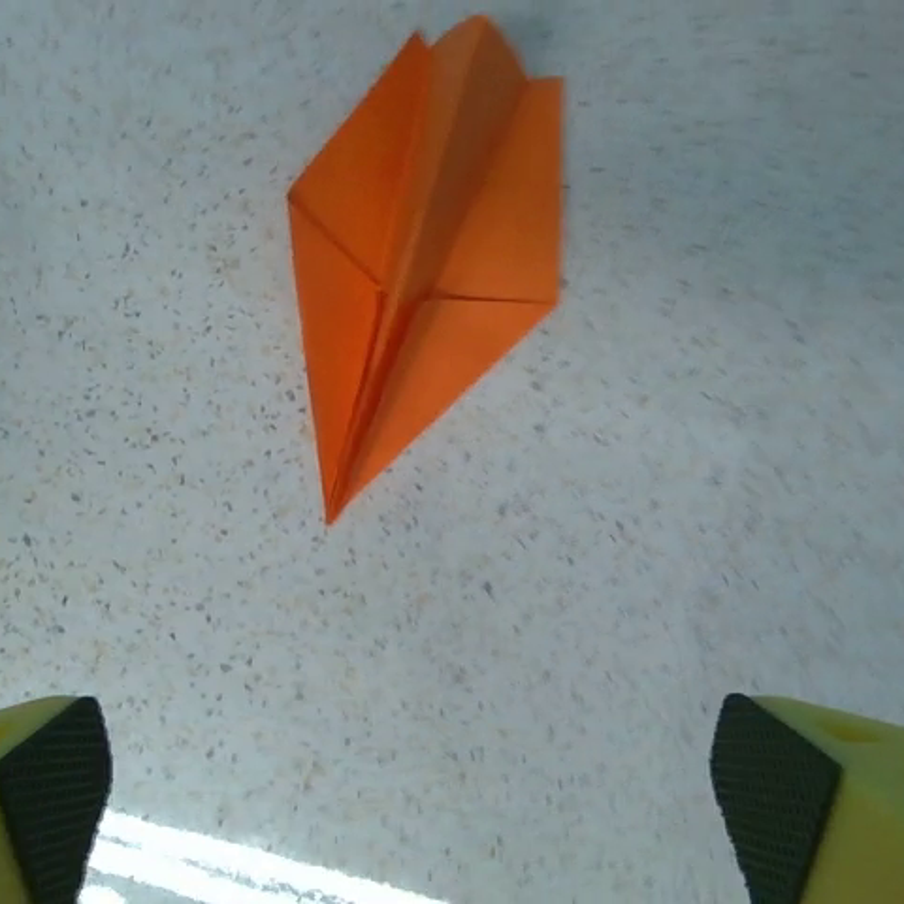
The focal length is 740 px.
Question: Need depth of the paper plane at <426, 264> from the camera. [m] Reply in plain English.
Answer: From the lens, the paper plane at <426, 264> is about 0.285m away.

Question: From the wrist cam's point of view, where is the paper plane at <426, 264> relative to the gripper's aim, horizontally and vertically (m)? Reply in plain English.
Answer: Getting the TCP in line with the paper plane at <426, 264> takes 0.008m to the right and 0.014m up.

